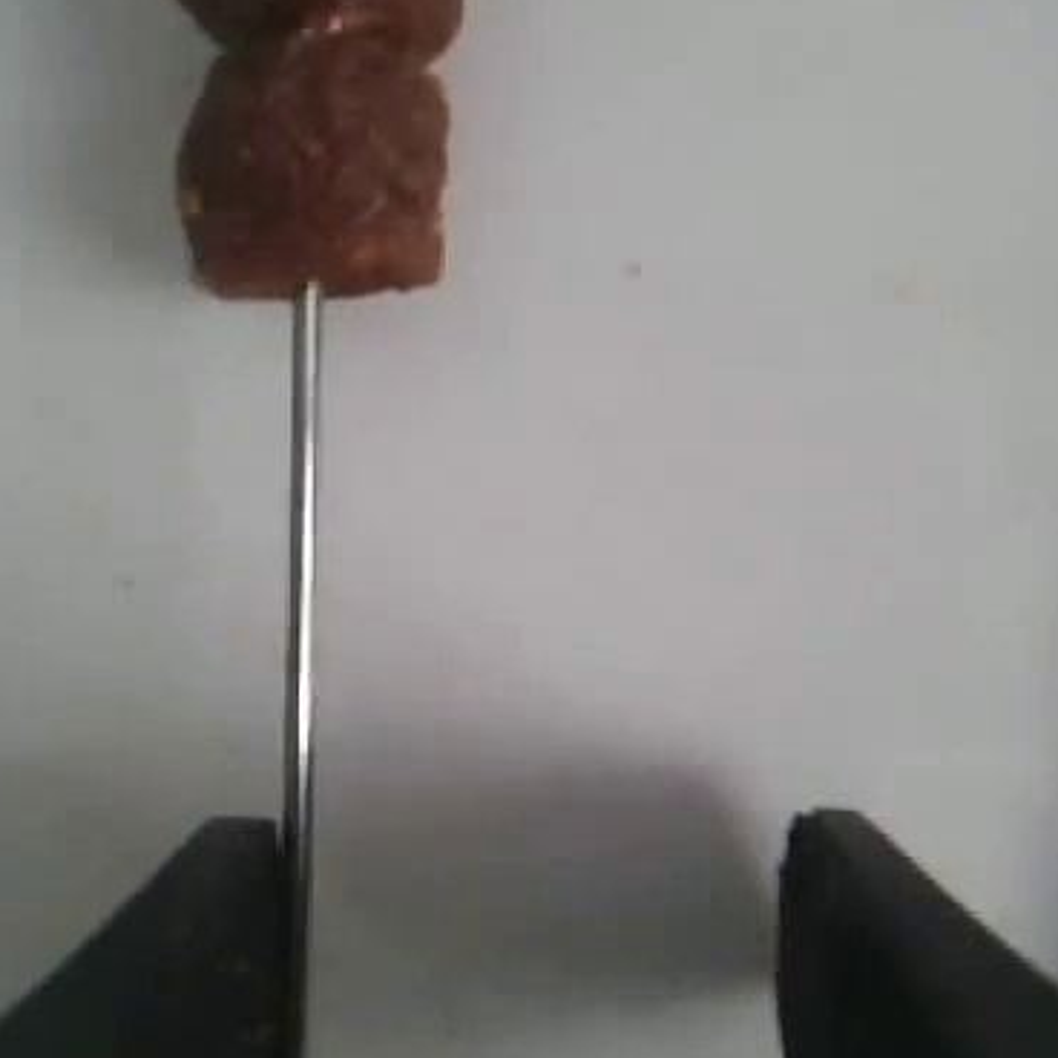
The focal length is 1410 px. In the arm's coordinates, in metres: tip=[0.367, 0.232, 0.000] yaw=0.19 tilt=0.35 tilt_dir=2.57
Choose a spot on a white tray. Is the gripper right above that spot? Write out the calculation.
White tray: pixel (901, 421)
Spot straight below the gripper: (572, 870)
Offset right in the image ≈ 0.028 m
Offset up in the image ≈ 0.044 m
Image right, in the arm's axes = (cos(yaw), sin(yaw)) = (cos(0.19), sin(0.19)) = (0.982, 0.189)
Image up, in the arm's axes = (-sin(yaw), cos(yaw)) = (-0.189, 0.982)
Move = offset right × image right + offset up × image up = 0.028 × (0.982, 0.189) + 0.044 × (-0.189, 0.982) = (0.019, 0.048) m
Target = tip + move = (0.367, 0.232) + (0.019, 0.048) = (0.386, 0.280) m
Length of the move = √(0.019² + 0.048²) = 0.052 m
Lined up (within 0.02 m)? 0.052 ≥ 0.02, so no
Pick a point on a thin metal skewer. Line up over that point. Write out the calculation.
Thin metal skewer: pixel (291, 999)
Spot straight below the gripper: (572, 870)
Offset right in the image ≈ -0.020 m
Offset up in the image ≈ -0.005 m
Image right, in the arm's axes = (cos(yaw), sin(yaw)) = (cos(0.19), sin(0.19)) = (0.982, 0.189)
Image up, in the arm's axes = (-sin(yaw), cos(yaw)) = (-0.189, 0.982)
Move = offset right × image right + offset up × image up = -0.020 × (0.982, 0.189) + (-0.005) × (-0.189, 0.982) = (-0.019, -0.009) m
Target = tip + move = (0.367, 0.232) + (-0.019, -0.009) = (0.348, 0.223) m
Length of the move = √((-0.019)² + (-0.009)²) = 0.021 m
Lined up before the move (within 0.02 m)? 0.021 ≥ 0.02, so no
